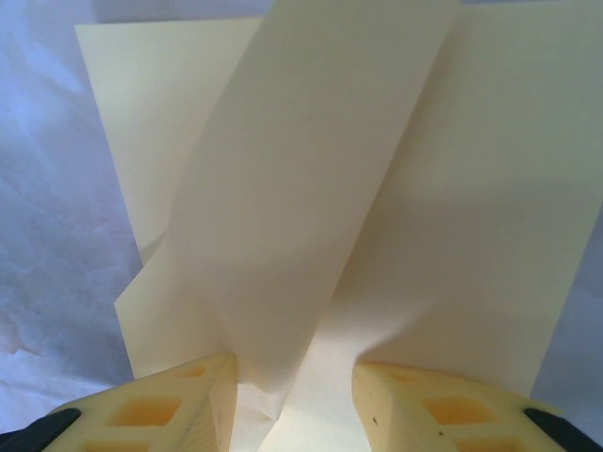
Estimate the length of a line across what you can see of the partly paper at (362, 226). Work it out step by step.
Actual size ≈ 8.1 cm
Edges: (171, 226), (591, 226)
Size in pixels = 591 − 171 = 420 px
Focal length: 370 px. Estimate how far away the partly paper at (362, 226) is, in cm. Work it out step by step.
Depth = focal length × actual size / size in pixels = 370 × 8.1 / 420 = 7.1 cm
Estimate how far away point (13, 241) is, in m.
0.124
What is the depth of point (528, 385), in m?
0.069
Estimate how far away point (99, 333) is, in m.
0.128
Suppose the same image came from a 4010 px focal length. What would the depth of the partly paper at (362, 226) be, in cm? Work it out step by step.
Depth = focal length × actual size / size in pixels = 4010 × 8.1 / 420 = 77.3 cm
